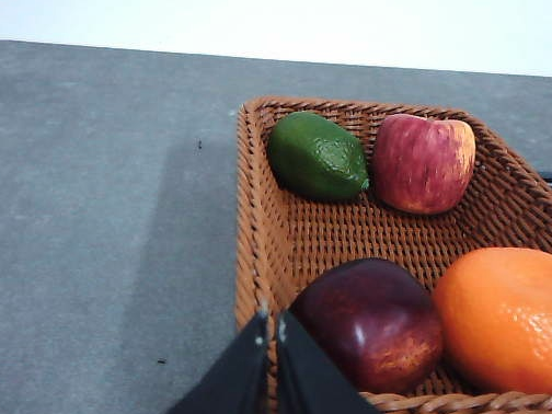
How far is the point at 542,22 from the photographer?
27.73 inches

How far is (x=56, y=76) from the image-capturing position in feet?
1.905

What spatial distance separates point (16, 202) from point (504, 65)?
67.4cm

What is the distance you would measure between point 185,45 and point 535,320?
601 mm

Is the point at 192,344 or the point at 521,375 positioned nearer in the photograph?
the point at 521,375

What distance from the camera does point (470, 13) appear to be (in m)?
0.692

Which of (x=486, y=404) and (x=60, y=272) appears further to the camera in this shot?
(x=60, y=272)

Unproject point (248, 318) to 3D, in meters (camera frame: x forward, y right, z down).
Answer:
(0.201, -0.011, 0.045)

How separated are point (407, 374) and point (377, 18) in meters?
0.593

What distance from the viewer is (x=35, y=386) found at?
238mm

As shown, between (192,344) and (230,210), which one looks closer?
(192,344)

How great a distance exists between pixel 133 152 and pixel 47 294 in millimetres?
182

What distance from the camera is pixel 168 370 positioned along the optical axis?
0.252m

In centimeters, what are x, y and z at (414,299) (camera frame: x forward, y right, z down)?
(21.1, 5.9, 3.9)

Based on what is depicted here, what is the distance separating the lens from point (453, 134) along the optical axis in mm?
335

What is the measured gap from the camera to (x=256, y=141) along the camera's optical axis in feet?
1.095

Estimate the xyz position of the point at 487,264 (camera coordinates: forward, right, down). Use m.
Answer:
(0.238, 0.101, 0.027)

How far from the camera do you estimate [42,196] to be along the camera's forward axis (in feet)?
1.220

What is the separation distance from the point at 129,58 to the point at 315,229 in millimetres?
438

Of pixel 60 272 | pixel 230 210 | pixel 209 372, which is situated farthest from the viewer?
pixel 230 210

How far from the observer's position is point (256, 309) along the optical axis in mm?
207

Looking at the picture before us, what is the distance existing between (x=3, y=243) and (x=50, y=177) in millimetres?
85

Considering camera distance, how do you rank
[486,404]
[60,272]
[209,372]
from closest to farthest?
[209,372] → [486,404] → [60,272]
